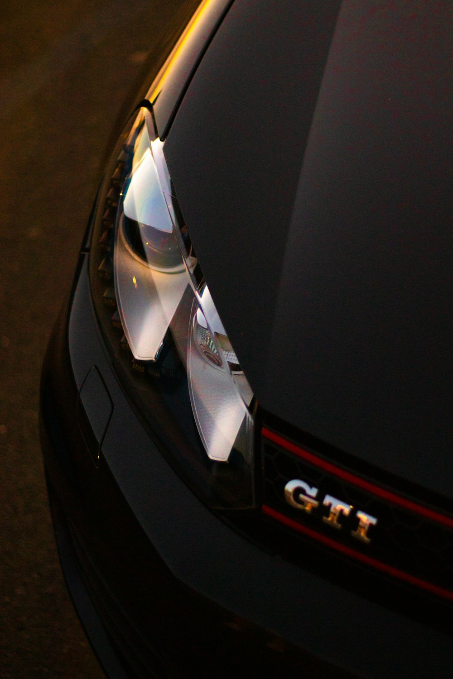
**How much distance separates the camera from the gti badge? Tell me briefly.**
The camera is 1059 mm from the gti badge.

